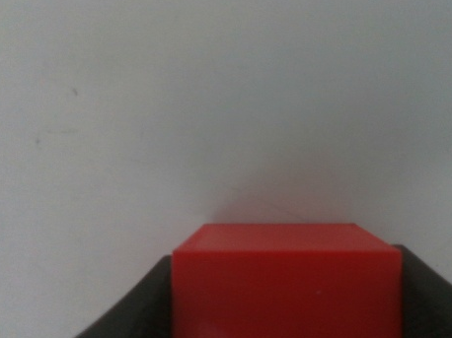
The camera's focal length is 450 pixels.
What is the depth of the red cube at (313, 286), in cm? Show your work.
Physical size ≈ 5.3 cm
Edges: (173, 286), (400, 286)
Apparent size = 400 - 173 = 227 px
Distance = focal length × physical size / apparent size = 450 × 5.3 / 227 = 10.5 cm
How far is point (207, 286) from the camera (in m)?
0.108
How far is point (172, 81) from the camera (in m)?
0.158
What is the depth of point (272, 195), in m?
0.161
